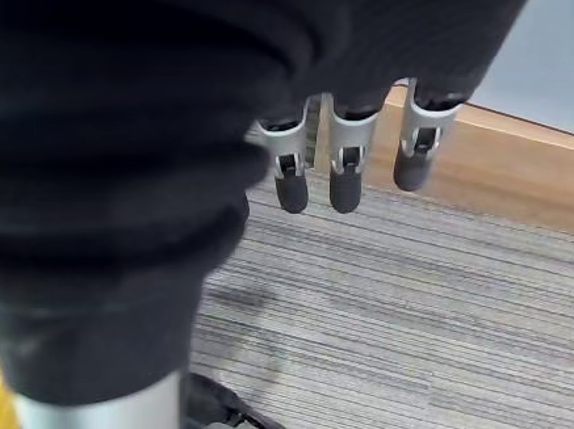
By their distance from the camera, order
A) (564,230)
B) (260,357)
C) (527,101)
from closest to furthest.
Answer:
(527,101) → (260,357) → (564,230)

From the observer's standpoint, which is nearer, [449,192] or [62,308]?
[62,308]

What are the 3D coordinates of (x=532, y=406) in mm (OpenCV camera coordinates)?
(381, 298, 629)

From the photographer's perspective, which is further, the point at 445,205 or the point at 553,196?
the point at 445,205

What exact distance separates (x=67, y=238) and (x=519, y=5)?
95 mm

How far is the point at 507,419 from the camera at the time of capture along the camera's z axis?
2.032ft

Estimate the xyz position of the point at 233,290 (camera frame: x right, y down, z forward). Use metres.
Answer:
(-0.086, 0.121, 0.649)

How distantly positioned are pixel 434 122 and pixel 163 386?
12.4 cm

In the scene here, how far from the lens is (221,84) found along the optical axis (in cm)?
6.5

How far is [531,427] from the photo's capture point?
618 mm

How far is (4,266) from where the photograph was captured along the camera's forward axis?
6.0cm

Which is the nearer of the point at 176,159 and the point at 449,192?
the point at 176,159

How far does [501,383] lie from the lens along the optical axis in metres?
0.638

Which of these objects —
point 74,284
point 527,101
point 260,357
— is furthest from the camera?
point 260,357

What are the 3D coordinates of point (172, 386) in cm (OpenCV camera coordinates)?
(-2.4, 3.6, 8.4)

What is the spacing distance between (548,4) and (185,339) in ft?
1.419

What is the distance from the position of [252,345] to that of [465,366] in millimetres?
336

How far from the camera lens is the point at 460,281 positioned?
0.691 m

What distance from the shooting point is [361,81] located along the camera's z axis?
100mm

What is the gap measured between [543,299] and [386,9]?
75.3 cm

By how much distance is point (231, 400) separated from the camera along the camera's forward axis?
21.24 inches

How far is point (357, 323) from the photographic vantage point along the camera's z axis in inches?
25.63

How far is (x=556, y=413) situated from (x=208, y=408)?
538mm
